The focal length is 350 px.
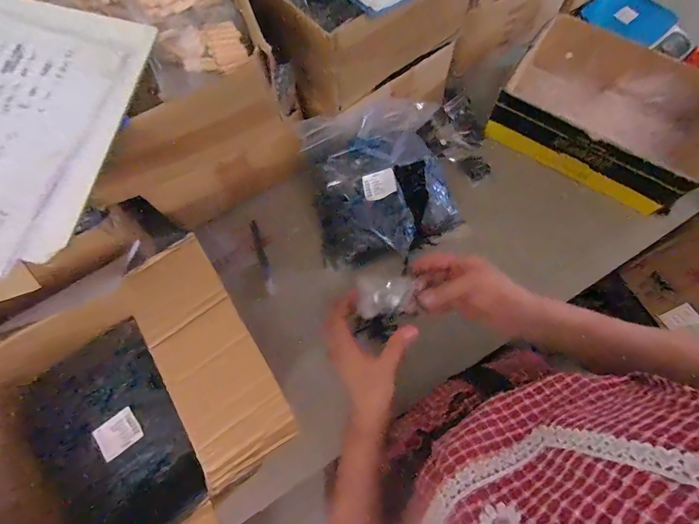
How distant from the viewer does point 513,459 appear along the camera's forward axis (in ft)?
0.826

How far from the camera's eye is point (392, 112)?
20.74 inches

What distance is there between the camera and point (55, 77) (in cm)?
30.3

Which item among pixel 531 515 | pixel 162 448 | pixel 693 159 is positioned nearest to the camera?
pixel 531 515

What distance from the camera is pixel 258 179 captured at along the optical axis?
53.9cm

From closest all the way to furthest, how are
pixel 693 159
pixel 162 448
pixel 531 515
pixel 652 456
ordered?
1. pixel 652 456
2. pixel 531 515
3. pixel 162 448
4. pixel 693 159

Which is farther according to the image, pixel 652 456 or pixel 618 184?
pixel 618 184

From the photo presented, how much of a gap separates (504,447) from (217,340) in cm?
28.5

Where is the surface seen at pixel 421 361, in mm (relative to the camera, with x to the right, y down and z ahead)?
(83, 114, 396)

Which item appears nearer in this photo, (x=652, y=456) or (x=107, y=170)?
(x=652, y=456)

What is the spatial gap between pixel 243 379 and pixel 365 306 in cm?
15.5

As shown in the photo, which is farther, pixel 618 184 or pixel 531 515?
pixel 618 184

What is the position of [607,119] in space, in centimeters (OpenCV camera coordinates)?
(50.6, -28.0, 67.0)

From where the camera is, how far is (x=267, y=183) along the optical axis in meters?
0.542

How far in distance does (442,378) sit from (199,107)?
47.6 centimetres

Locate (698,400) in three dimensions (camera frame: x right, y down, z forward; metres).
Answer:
(0.213, 0.085, 0.205)

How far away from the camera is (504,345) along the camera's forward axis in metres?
0.386

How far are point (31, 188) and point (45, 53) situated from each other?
0.401 ft

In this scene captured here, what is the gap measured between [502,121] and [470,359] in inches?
16.16

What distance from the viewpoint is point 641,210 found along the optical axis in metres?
0.553

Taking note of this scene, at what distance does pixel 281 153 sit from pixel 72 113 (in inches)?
10.43

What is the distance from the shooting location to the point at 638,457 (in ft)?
0.629

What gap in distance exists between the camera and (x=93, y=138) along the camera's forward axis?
299 millimetres
